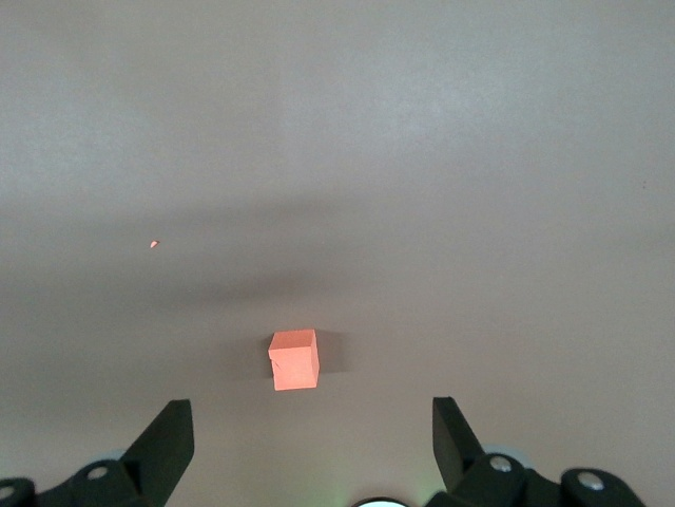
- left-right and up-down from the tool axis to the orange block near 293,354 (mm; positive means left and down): +49, +121
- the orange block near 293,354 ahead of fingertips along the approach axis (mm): 385
